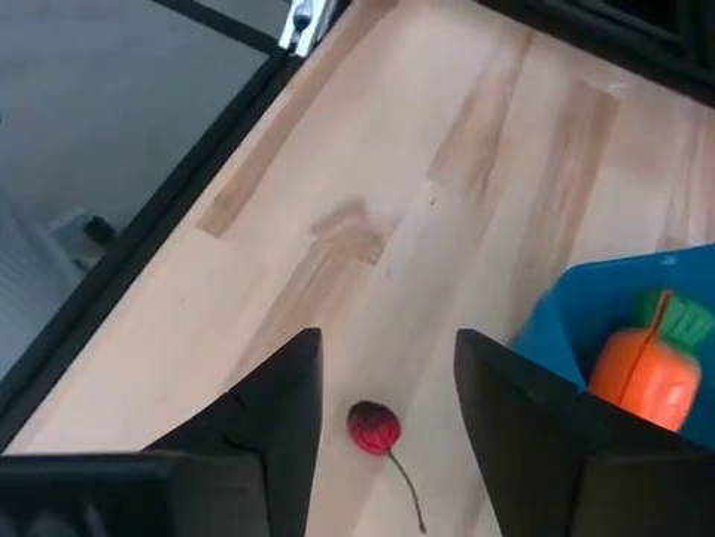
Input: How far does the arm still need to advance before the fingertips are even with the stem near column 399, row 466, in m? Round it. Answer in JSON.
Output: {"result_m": 0.07}
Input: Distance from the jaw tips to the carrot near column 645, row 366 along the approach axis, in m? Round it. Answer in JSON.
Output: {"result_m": 0.07}
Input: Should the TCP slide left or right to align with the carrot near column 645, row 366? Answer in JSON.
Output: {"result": "right"}
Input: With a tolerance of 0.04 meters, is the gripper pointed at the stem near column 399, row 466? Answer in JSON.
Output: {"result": false}
